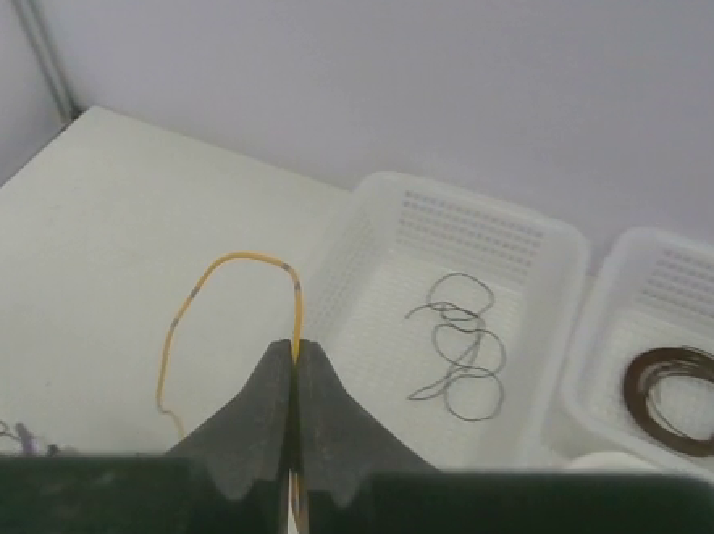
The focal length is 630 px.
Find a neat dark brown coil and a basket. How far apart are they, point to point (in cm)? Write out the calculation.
Neat dark brown coil: pixel (655, 365), depth ≈ 68.4 cm
Basket: pixel (411, 231), depth ≈ 78.5 cm
Difference in the image plane ≈ 29.3 cm
Depth difference = 78.5 − 68.4 = 10.1 cm
Distance = √(difference in the image plane² + depth difference²) = √(29.3² + 10.1²) = 31.0 cm
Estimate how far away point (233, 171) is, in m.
0.920
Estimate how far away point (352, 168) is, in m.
0.845
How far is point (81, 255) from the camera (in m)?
0.840
